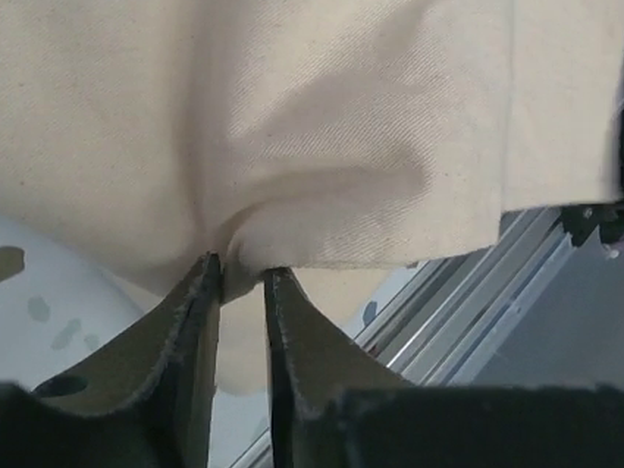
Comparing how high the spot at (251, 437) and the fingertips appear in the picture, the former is lower.
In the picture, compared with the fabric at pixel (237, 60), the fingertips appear lower.
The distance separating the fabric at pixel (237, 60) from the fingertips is 5 centimeters.
